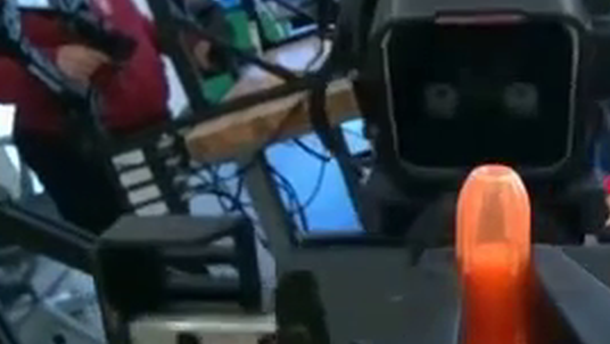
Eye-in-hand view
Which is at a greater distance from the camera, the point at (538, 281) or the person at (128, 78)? The person at (128, 78).
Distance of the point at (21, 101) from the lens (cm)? 178.1 centimetres.
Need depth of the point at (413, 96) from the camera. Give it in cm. 17.0 centimetres.
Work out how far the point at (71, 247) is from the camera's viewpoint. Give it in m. 0.541 metres.
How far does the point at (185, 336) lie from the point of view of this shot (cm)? 18.6 centimetres.
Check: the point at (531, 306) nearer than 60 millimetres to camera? No.
